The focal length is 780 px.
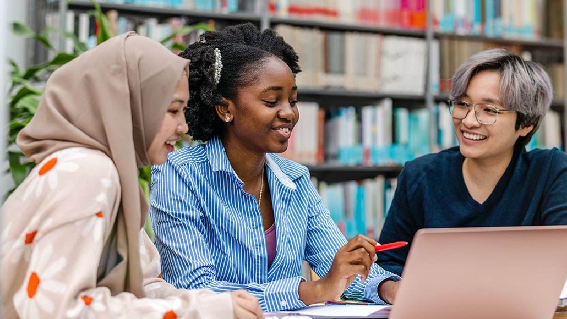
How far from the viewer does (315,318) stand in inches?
52.2

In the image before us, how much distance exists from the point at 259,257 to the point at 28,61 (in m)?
2.15

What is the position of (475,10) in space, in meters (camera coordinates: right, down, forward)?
(1.02, -0.79, 4.10)

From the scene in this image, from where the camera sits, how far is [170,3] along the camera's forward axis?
350 cm

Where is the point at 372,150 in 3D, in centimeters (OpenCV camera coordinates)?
(44, -4, 382)

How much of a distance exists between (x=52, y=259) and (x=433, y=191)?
121 cm

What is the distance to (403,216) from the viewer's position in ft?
6.73

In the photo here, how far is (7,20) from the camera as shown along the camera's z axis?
78cm

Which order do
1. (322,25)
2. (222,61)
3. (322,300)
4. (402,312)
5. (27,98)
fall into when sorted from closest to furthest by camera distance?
(402,312) → (322,300) → (222,61) → (27,98) → (322,25)

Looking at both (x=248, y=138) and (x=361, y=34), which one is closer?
(x=248, y=138)

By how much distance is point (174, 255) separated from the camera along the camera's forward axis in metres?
1.56

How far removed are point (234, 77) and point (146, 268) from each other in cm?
53

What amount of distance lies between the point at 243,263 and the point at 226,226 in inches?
3.5

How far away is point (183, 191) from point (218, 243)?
0.46 ft

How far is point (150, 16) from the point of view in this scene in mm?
3609

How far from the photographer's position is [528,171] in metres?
2.01

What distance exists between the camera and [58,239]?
106 cm

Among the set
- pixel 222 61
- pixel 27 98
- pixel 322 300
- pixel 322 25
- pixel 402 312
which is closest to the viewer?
pixel 402 312

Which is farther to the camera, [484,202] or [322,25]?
[322,25]

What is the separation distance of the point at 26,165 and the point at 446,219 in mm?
1459

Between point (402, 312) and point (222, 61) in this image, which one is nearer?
point (402, 312)

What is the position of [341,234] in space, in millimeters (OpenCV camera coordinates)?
(142, 184, 1906)

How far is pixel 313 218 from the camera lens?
73.3 inches
